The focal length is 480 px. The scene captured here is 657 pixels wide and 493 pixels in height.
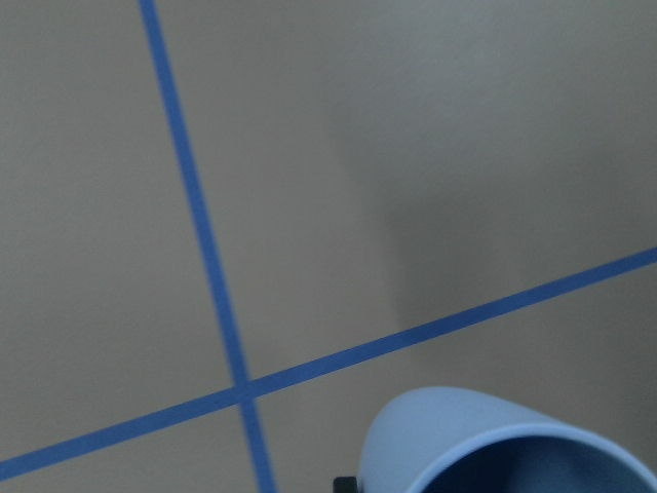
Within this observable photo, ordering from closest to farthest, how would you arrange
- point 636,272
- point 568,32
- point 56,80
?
point 56,80
point 636,272
point 568,32

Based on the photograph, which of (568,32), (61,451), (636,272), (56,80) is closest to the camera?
(61,451)

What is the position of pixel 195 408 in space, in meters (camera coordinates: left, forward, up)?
(0.078, 0.279, -0.093)

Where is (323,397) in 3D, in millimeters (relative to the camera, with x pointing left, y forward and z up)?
(3, 290, -90)

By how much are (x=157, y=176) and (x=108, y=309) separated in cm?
8.7

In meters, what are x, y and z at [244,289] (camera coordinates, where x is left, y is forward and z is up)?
(0.052, 0.296, -0.025)

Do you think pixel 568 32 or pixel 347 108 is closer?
pixel 347 108

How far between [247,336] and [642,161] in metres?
0.31

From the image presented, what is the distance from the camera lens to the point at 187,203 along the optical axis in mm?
300

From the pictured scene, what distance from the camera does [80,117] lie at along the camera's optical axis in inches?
11.82

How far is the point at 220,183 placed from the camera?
305mm

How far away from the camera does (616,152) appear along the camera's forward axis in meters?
0.35

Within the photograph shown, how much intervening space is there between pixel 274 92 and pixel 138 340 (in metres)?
0.18

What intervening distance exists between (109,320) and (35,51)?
18.0 centimetres

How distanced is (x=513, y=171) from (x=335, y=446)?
0.720ft

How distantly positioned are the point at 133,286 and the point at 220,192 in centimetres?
7.7

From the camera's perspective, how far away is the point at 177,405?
0.28 m

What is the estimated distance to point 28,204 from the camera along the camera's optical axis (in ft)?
0.94

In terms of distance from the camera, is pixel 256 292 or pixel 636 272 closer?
pixel 256 292

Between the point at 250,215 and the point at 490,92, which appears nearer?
the point at 250,215

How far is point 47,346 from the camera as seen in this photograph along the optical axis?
274 millimetres

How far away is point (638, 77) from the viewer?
364 millimetres

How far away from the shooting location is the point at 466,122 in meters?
0.34
